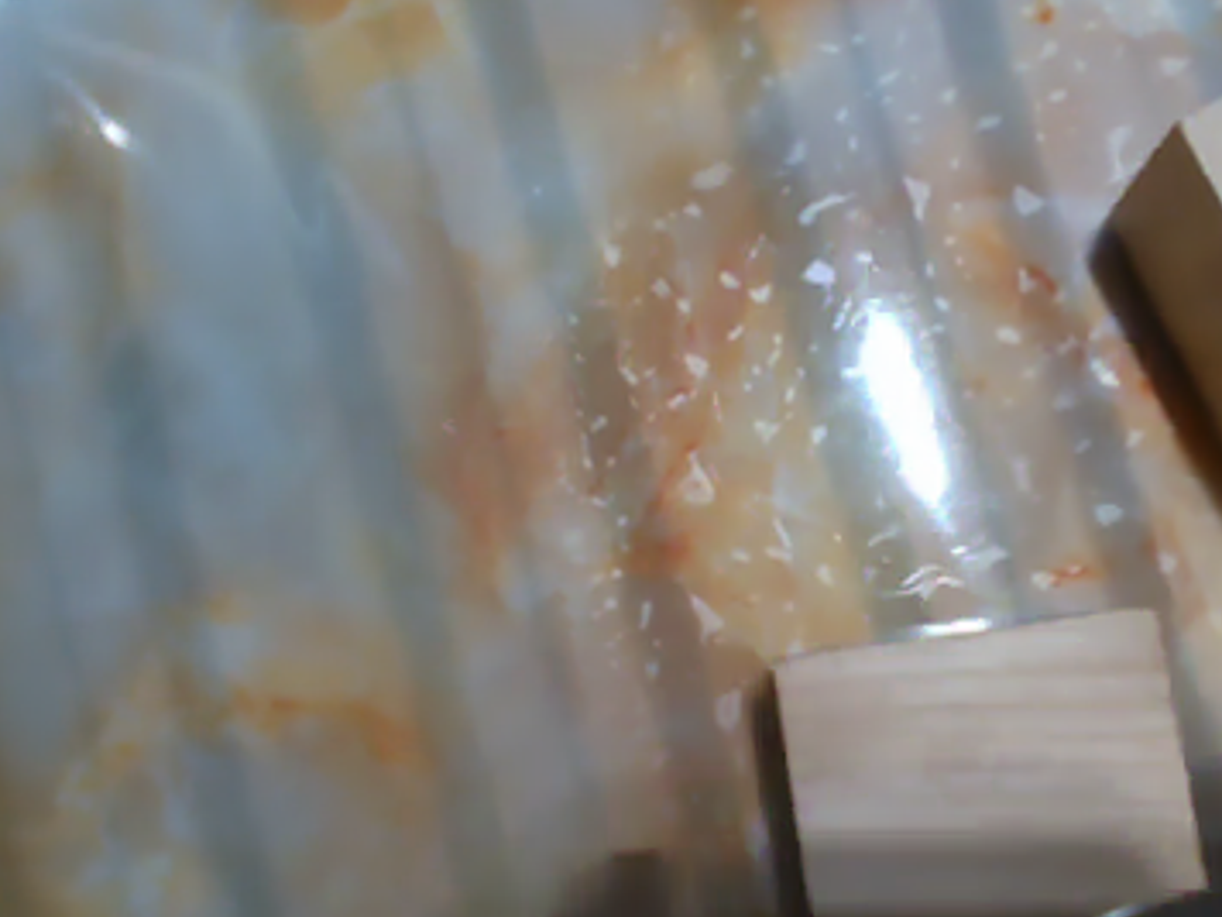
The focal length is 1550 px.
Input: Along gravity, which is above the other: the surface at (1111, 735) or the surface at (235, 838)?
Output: surface at (1111, 735)
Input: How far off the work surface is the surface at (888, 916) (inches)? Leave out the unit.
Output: 2.3
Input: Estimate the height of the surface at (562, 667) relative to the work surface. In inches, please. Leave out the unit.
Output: 0.0
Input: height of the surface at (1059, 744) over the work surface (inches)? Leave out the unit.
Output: 2.4
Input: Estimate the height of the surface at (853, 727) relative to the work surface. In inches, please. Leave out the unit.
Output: 2.3
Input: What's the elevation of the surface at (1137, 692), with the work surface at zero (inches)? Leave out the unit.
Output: 2.4
